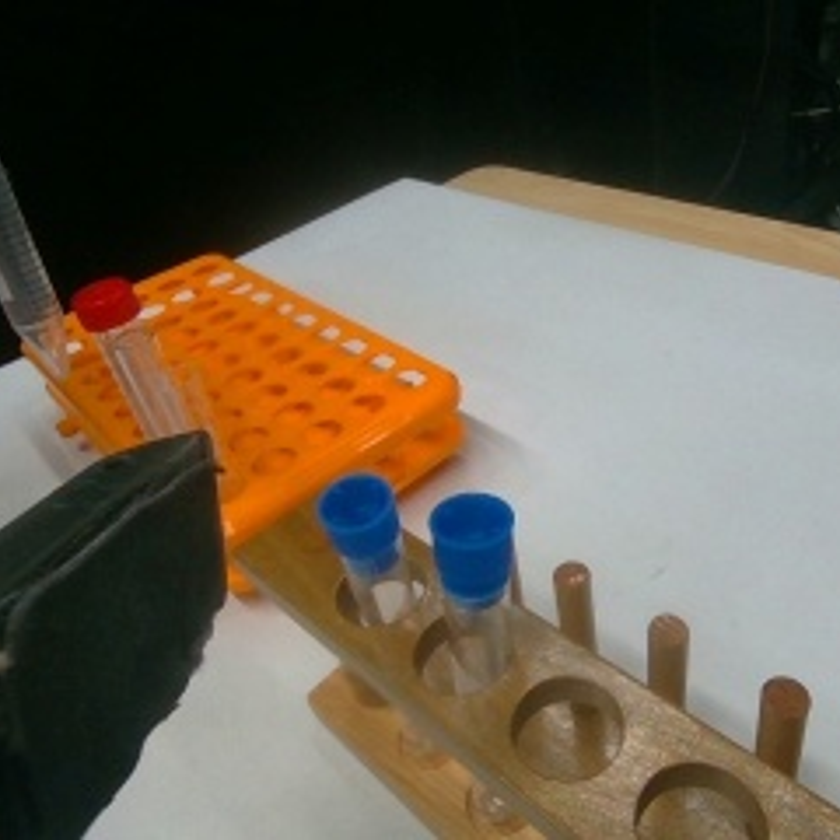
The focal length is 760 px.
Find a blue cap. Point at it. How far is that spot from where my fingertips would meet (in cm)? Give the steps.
Where the fingertips would meet: at (573, 463), depth ≈ 11.2 cm
Blue cap: at (470, 516), depth ≈ 14.8 cm
Forward = object depth − fingertip depth = 14.8 − 11.2 = 3.6 cm
Right of the fingertips ≈ -1.7 cm
Down from the fingertips ≈ 1.2 cm
Distance = √(forward² + right² + down²) = √(3.6² + (-1.7)² + 1.2²) = 4.2 cm
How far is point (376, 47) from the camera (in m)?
1.325
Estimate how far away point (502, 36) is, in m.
1.582
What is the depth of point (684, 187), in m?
1.615
